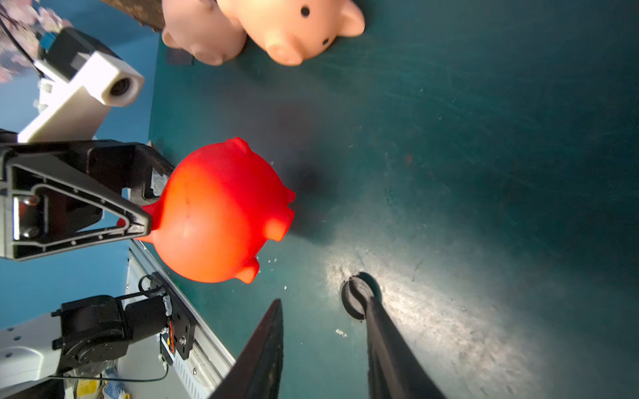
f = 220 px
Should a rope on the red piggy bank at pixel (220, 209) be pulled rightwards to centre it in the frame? yes
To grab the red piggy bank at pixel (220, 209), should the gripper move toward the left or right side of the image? left
